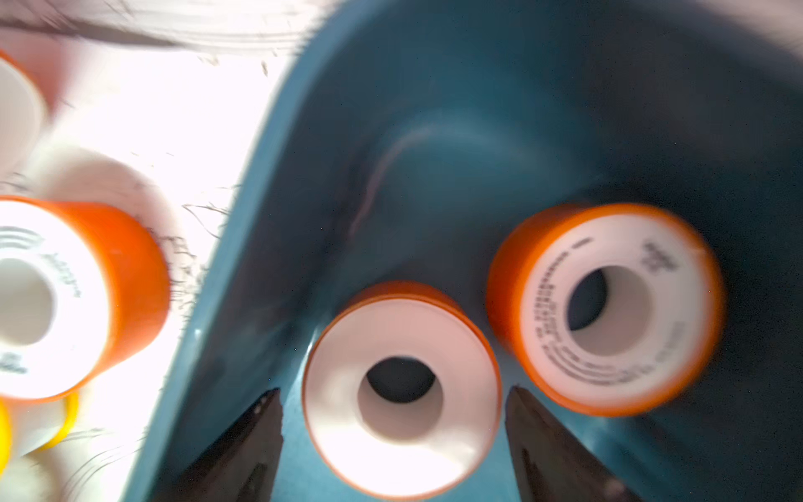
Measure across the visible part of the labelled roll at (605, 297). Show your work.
True size ≈ 6.9 cm
Edge pixels: (605, 205), (605, 415)
Apparent size = 415 − 205 = 210 px
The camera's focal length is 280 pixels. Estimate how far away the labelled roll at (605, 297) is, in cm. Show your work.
Depth = focal length × true size / apparent size = 280 × 6.9 / 210 = 9.2 cm
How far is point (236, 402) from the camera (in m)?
0.087
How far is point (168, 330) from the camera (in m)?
0.131
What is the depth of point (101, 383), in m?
0.134
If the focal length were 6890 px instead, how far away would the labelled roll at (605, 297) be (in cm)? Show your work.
Depth = focal length × true size / apparent size = 6890 × 6.9 / 210 = 226.4 cm
